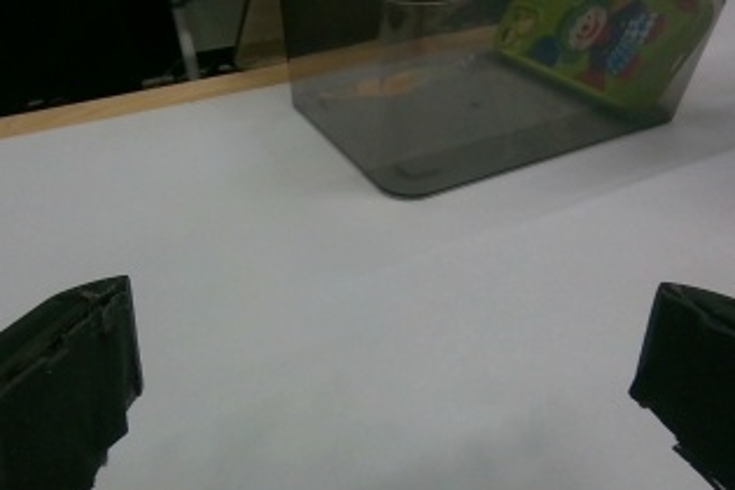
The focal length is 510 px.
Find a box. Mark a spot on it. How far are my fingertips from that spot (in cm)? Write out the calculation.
Where the fingertips would meet: pixel (383, 314), depth: about 11.4 cm
Box: pixel (451, 87), depth: about 24.3 cm
Ahead = object depth - fingertip depth = 24.3 - 11.4 = 12.9 cm
Right of the fingertips: about 4.4 cm
Down from the fingertips: about -10.0 cm
Straight-line distance = sqrt(ahead^2 + right^2 + down^2) = sqrt(12.9^2 + 4.4^2 + (-10.0)^2) = 16.9 cm
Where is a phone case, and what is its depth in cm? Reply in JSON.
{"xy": [610, 47], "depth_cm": 27.2}
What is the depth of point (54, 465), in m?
0.07
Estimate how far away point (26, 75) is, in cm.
164.2
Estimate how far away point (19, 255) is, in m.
0.26
